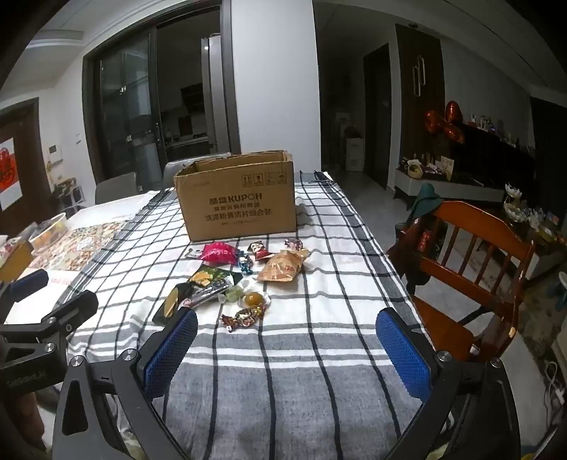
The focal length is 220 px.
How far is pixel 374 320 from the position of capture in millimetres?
259

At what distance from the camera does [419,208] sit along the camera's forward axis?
1.606 feet

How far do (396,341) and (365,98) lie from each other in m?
3.823

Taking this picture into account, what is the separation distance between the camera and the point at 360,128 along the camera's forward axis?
10.549 feet

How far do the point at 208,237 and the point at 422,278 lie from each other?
1.950 ft

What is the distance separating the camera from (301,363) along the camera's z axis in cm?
21.9

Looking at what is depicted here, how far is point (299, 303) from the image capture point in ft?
0.975

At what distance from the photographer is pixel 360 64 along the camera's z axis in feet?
8.387

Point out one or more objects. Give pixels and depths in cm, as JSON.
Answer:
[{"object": "cardboard box", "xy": [237, 198], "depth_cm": 40.3}, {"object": "plaid tablecloth", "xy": [283, 371], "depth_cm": 21.1}]

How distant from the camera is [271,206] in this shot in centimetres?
41.9

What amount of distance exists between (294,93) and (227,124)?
0.553 m

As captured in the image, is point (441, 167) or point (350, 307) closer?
point (350, 307)

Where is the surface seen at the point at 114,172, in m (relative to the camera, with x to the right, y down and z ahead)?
(-1.710, -0.711, 1.587)

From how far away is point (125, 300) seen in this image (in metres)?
0.300

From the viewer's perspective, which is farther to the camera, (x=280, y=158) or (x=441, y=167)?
(x=441, y=167)

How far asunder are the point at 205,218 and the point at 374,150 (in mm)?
3328

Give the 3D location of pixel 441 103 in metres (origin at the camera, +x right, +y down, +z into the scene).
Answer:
(1.879, -1.708, 1.731)

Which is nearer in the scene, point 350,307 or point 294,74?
point 350,307
